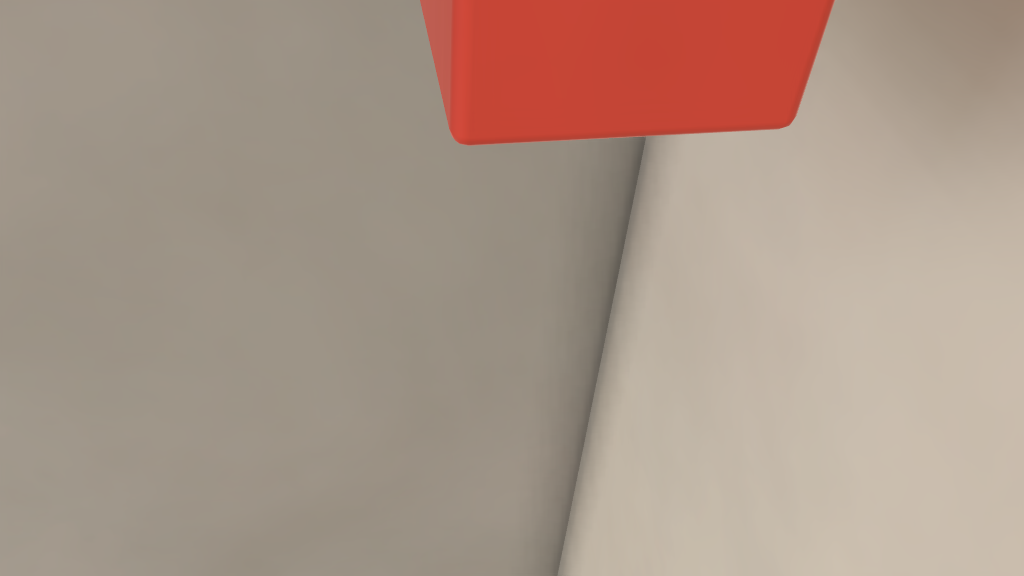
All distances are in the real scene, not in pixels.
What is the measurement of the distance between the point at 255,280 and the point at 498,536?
0.33m

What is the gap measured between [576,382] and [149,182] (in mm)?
291

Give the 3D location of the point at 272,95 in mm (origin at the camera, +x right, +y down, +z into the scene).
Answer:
(-107, -86, 402)

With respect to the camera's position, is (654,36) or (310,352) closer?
(654,36)

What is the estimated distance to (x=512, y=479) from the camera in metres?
0.65

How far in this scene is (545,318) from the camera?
53.8 cm

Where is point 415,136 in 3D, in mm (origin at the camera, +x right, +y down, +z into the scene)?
(-46, -72, 431)

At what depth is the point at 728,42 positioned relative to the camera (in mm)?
93

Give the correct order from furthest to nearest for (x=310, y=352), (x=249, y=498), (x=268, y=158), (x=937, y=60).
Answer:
(x=249, y=498), (x=310, y=352), (x=268, y=158), (x=937, y=60)

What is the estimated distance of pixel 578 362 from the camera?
573mm

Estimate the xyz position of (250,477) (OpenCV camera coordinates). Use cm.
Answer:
(-17.3, 12.5, 59.5)

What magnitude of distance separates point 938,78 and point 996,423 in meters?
0.09

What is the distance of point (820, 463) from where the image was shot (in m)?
0.31

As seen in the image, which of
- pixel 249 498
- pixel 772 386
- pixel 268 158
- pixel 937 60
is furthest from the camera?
pixel 249 498

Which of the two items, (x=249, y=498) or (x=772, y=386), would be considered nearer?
(x=772, y=386)

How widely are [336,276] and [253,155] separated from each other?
88 mm

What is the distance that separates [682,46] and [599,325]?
0.46 metres

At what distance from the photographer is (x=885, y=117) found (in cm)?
25.5

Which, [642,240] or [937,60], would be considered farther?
[642,240]

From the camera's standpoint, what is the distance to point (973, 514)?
231mm

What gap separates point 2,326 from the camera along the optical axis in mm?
467

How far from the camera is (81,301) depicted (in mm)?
465

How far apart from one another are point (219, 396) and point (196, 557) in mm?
183
